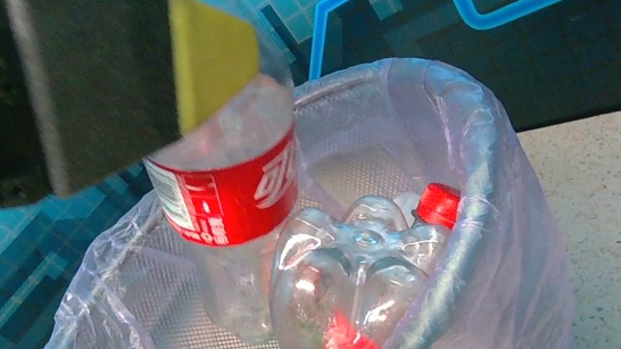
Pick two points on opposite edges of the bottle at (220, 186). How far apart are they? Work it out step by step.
Actual span ≈ 5.5 cm
Edge pixels: (156, 190), (296, 183)
Span in pixels = √((296 - 156)² + (190 - 183)²) = 140 px
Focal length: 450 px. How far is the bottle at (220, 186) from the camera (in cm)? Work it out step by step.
Depth = focal length × actual span / span in pixels = 450 × 5.5 / 140 = 17.7 cm
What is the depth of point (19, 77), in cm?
9.7
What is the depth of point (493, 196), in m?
0.126
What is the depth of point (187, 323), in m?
0.302
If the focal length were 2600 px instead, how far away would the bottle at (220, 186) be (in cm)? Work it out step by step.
Depth = focal length × actual span / span in pixels = 2600 × 5.5 / 140 = 102.1 cm
